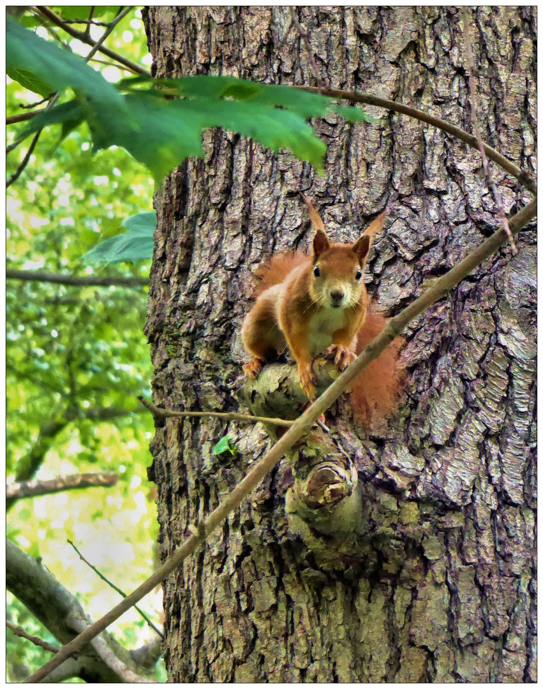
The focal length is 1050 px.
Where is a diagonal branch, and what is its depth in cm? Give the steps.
Position in the image: (297, 430)
Endpoints: (25, 682), (535, 200)
Size in the image = √((535 − 25)² + (682 − 200)²) = 702 px
Actual size ≈ 50.5 cm
Distance = focal length × actual size ÷ size in the image = 1050 × 50.5 ÷ 702 = 75.5 cm
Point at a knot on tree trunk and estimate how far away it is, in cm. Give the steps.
Position in the image: (284, 389)
Endpoints: (242, 403), (339, 371)
Size in the image = √((339 − 242)² + (403 − 371)²) = 102 px
Actual size ≈ 9.1 cm
Distance = focal length × actual size ÷ size in the image = 1050 × 9.1 ÷ 102 = 93.7 cm
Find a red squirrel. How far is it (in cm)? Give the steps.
Position in the image: (324, 316)
Endpoints: (303, 196), (373, 420)
Size in the image = √((373 − 303)² + (420 − 196)²) = 235 px
Actual size ≈ 22.6 cm
Distance = focal length × actual size ÷ size in the image = 1050 × 22.6 ÷ 235 = 101.0 cm
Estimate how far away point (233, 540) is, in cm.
98.5
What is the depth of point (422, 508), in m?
0.934
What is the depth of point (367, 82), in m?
1.054
